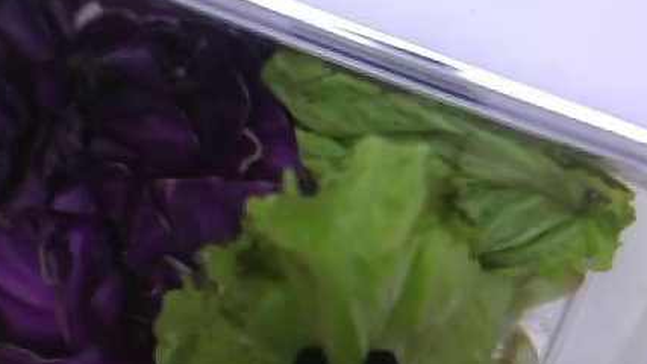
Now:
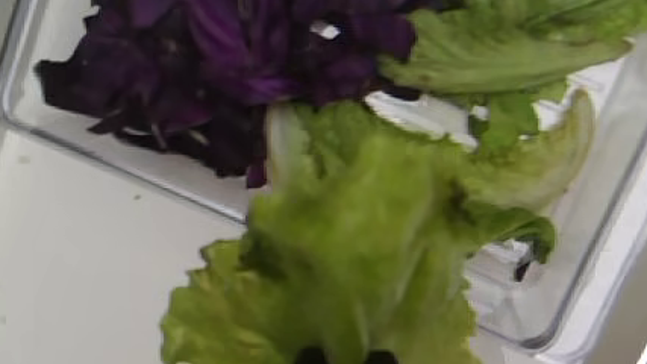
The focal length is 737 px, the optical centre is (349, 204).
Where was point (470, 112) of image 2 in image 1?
hidden
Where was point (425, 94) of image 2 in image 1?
hidden
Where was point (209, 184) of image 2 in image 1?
out of view
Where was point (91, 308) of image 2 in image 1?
out of view
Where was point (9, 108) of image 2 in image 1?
out of view
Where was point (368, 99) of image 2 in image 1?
hidden
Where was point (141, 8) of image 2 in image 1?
out of view
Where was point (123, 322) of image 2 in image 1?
out of view
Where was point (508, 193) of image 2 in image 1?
out of view
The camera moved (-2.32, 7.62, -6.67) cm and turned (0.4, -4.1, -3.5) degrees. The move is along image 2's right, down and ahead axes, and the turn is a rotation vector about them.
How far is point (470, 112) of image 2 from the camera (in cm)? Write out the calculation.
Match in image 1: hidden, so can't triangulate
Estimated depth ≈ 26.0 cm
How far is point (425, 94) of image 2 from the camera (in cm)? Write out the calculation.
Match in image 1: hidden, so can't triangulate
Estimated depth ≈ 26.2 cm
